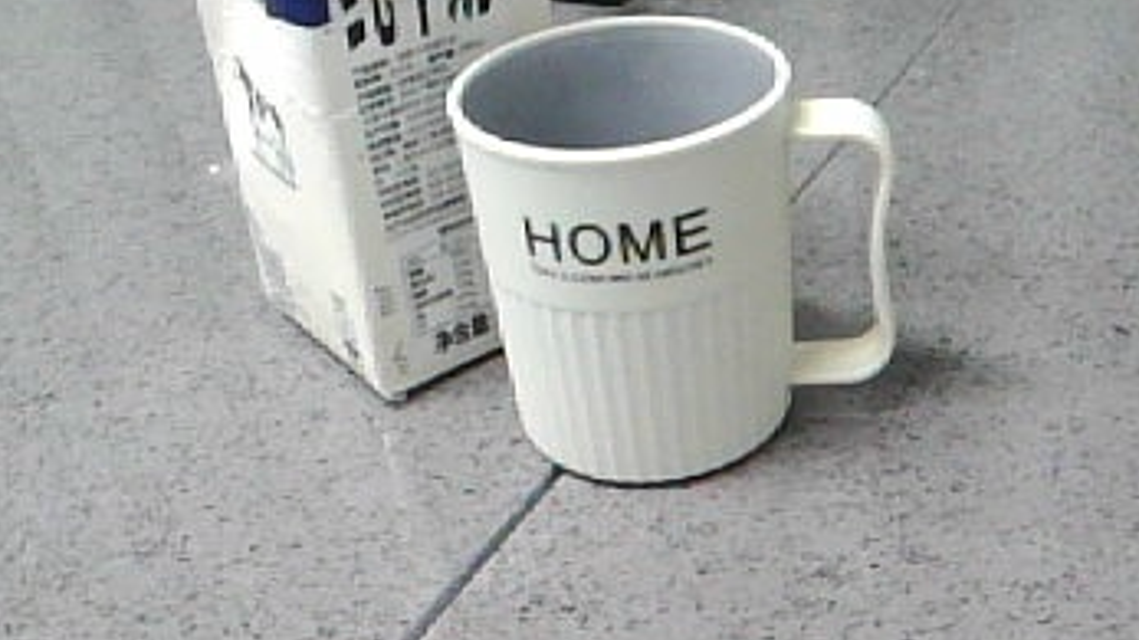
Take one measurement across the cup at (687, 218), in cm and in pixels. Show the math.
Real span ≈ 11.6 cm
Endpoints: (640, 18), (744, 459)
Span in the image = sqrt((744 - 640)^2 + (459 - 18)^2) = 453 px
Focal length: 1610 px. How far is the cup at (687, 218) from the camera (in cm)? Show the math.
Depth = focal length * real span / span in the image = 1610 * 11.6 / 453 = 41.2 cm
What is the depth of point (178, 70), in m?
0.668
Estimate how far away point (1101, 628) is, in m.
0.370
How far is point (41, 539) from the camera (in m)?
0.428
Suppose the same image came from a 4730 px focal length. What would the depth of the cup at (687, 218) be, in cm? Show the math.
Depth = focal length * real span / span in the image = 4730 * 11.6 / 453 = 121.1 cm
